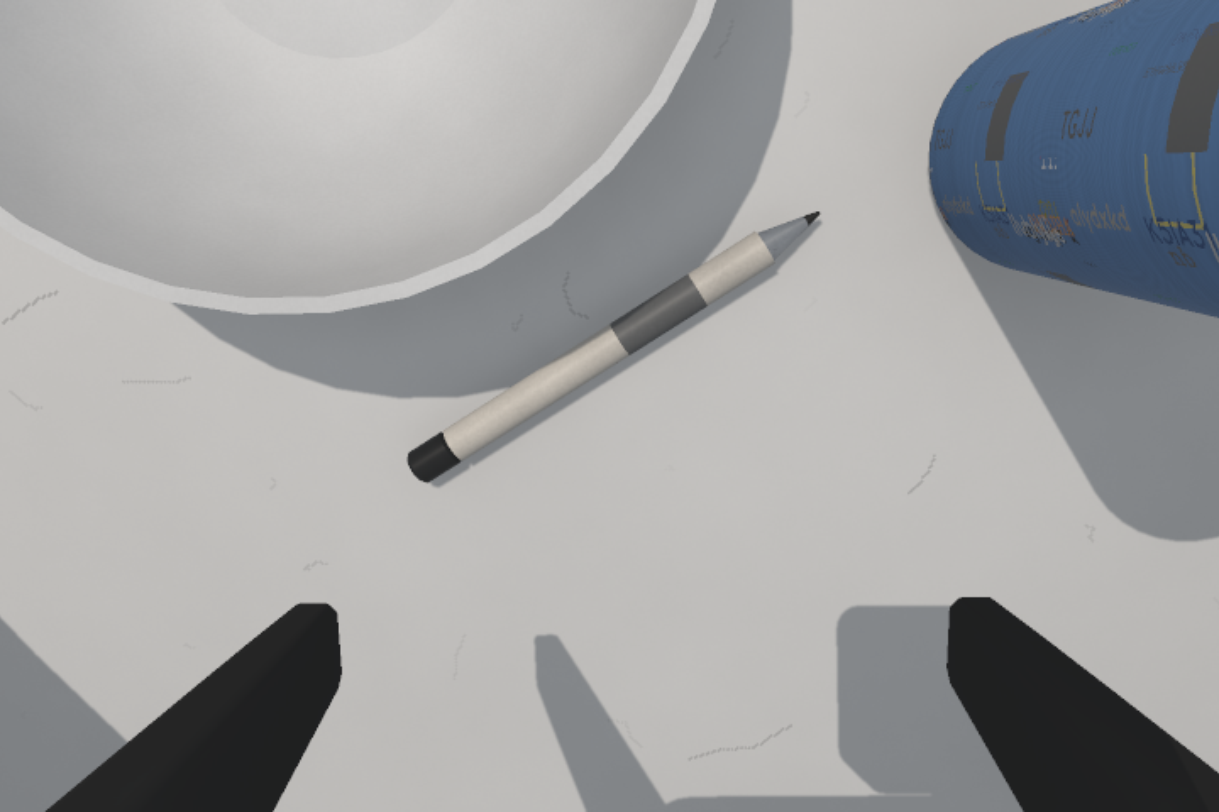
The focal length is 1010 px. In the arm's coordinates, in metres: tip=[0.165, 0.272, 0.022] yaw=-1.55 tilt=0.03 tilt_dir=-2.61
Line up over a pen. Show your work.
Pen: at (605, 349)
Going straight down, the gripper lands at: (632, 459)
Offset right in the picture ≈ -0.006 m
Offset up in the picture ≈ 0.029 m
Picture right, in the arm's axes = (cos(yaw), sin(yaw)) = (cos(-1.55), sin(-1.55)) = (0.021, -1.000)
Picture up, in the arm's axes = (-sin(yaw), cos(yaw)) = (1.000, 0.021)
Move = offset right · picture right + offset up · picture up = -0.006 · (0.021, -1.000) + 0.029 · (1.000, 0.021) = (0.029, 0.007) m
Target = tip + move = (0.165, 0.272) + (0.029, 0.007) = (0.194, 0.279) m
Length of the move = √(0.029² + 0.007²) = 0.030 m
Lined up to begin with (within 0.02 m)? 0.030 ≥ 0.02, so no
